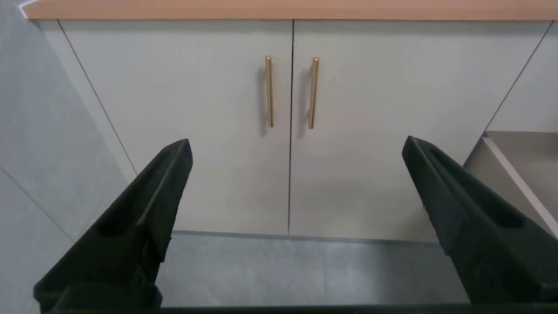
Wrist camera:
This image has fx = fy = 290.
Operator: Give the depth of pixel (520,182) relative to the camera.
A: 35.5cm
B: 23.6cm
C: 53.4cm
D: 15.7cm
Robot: C
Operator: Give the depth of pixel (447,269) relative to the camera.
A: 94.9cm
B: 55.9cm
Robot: A
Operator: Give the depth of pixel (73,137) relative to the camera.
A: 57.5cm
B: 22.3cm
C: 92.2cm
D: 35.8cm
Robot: A
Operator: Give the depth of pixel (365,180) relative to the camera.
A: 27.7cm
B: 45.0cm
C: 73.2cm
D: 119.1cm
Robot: C
